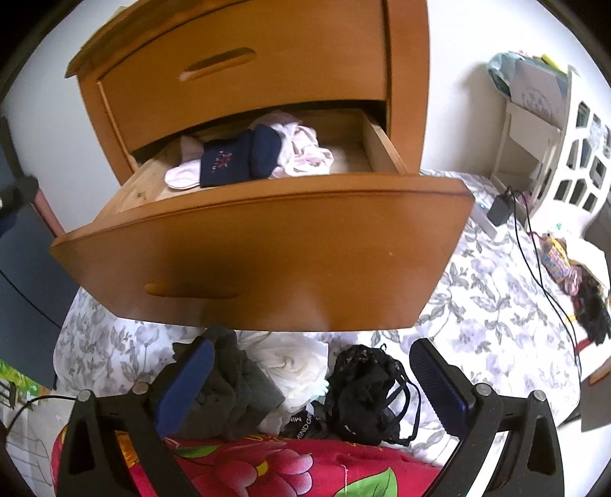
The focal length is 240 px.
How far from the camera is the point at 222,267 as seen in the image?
0.467ft

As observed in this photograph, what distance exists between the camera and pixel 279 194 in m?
0.101

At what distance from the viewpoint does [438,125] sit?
19.44 inches

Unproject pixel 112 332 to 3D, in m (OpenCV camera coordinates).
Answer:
(-0.435, 0.139, 0.368)

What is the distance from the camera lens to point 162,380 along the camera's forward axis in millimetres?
69

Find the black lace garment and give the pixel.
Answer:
(363, 398)

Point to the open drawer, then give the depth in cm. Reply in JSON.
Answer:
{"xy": [267, 245], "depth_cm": 12.5}

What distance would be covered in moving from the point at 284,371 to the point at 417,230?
0.165 meters

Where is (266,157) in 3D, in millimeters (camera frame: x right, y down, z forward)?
(-53, -140, 266)

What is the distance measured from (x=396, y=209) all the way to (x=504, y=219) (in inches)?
18.74

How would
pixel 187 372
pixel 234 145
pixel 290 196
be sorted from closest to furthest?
pixel 187 372
pixel 290 196
pixel 234 145

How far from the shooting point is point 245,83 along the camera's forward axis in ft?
0.649

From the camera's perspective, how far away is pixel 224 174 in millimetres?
300

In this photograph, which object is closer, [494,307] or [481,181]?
[494,307]

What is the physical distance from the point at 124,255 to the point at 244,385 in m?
0.151

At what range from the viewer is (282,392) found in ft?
0.630

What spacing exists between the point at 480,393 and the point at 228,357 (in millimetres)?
197

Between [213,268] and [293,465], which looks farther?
[213,268]

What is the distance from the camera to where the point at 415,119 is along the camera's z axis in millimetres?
213
